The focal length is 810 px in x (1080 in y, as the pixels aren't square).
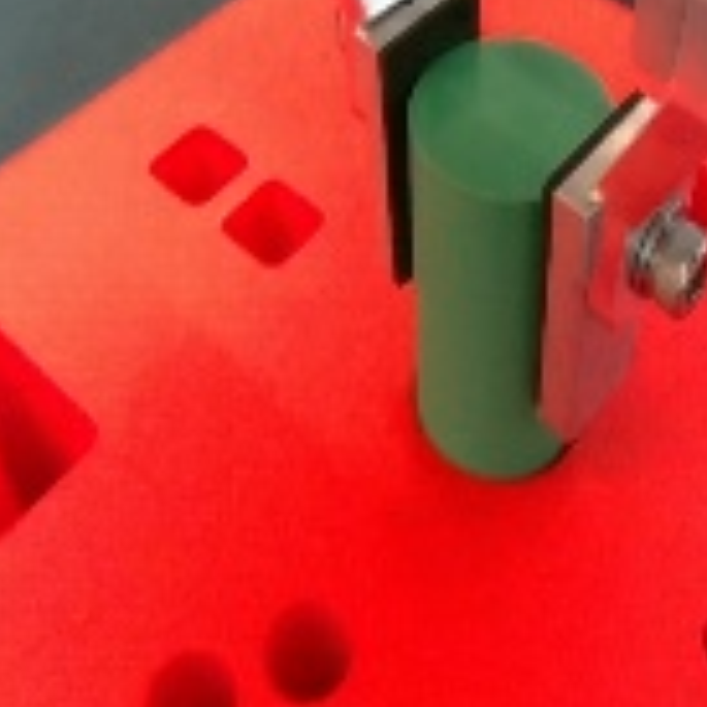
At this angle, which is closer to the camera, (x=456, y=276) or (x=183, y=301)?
(x=456, y=276)

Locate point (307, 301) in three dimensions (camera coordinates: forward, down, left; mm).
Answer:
(177, -8, 9)

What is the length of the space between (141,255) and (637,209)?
0.115m

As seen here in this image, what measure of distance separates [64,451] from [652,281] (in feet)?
0.420

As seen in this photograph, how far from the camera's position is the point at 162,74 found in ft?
0.727

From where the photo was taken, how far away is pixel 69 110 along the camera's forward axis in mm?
286

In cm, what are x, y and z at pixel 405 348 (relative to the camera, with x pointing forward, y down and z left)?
(16.9, -0.1, -1.1)

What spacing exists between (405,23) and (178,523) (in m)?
0.076

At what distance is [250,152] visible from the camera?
0.204 m

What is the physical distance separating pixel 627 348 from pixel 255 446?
7.1cm

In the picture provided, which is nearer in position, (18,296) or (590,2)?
(18,296)

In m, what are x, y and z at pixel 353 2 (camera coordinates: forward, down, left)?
(0.131, -0.041, -0.001)

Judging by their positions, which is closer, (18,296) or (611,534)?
(611,534)

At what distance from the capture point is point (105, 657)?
0.135m

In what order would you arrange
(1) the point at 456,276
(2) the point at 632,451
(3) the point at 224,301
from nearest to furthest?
(1) the point at 456,276 < (2) the point at 632,451 < (3) the point at 224,301

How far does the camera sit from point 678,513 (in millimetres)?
145

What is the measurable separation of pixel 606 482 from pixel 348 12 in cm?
7.8

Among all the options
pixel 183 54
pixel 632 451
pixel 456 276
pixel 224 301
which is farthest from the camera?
pixel 183 54

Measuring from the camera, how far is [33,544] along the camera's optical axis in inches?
5.82

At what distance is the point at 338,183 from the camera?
0.198m

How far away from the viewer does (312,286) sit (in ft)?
0.589

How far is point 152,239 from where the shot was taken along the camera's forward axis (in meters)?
0.188
